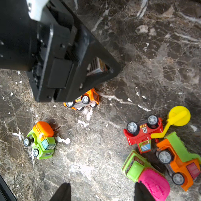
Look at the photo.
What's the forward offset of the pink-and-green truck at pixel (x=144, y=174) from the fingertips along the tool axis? About 35 mm.
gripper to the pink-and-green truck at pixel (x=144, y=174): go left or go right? Right.
